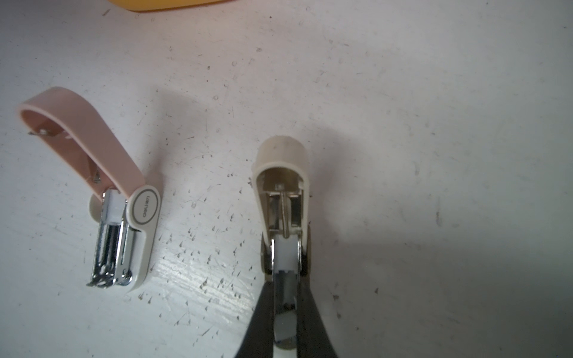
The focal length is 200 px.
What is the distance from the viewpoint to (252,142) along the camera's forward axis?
14.3 centimetres

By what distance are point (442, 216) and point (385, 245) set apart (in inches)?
1.62

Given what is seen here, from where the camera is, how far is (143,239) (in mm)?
130

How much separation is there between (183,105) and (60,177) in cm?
10.3

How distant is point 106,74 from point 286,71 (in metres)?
0.14

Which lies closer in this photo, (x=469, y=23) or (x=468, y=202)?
(x=468, y=202)

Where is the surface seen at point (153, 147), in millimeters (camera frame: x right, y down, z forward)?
(-96, -20, 147)

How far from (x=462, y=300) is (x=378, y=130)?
0.11 meters

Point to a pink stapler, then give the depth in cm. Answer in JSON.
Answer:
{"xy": [118, 191], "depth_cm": 12.4}

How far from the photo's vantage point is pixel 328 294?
0.412 ft

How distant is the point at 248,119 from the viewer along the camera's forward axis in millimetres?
146

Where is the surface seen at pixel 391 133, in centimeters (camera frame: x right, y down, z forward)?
(7.3, -2.8, 13.9)

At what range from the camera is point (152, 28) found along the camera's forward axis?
163 millimetres

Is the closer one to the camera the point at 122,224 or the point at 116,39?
the point at 122,224

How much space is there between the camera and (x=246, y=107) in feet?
0.48

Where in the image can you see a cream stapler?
[280, 186]

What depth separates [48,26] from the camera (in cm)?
17.0

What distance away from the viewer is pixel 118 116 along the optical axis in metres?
0.15
